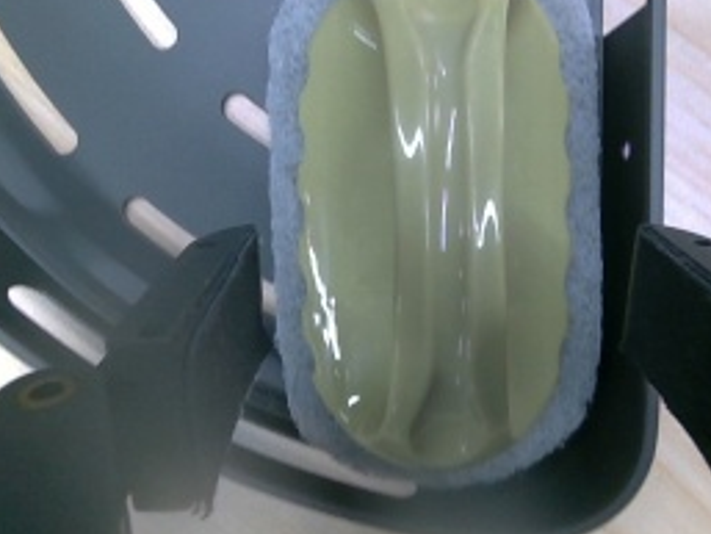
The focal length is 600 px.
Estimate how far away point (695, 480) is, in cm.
17.6
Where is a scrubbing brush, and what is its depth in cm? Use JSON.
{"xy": [430, 89], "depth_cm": 11.7}
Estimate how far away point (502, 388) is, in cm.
13.7
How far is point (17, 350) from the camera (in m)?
0.132
